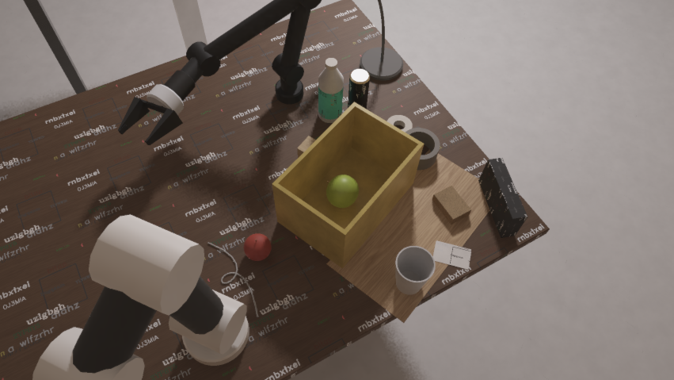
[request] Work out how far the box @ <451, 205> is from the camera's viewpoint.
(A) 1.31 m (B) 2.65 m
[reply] A
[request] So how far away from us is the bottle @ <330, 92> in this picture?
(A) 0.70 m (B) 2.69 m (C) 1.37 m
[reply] C
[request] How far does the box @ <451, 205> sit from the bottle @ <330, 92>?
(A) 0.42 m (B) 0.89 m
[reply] A
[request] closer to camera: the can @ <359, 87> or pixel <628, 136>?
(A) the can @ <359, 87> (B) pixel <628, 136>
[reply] A
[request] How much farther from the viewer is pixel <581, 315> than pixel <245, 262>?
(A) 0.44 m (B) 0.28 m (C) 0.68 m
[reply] C
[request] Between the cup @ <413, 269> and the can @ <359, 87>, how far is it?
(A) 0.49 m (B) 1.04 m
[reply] A
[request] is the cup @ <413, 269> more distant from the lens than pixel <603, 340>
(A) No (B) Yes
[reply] A
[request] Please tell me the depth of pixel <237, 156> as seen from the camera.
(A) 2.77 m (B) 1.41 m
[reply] B
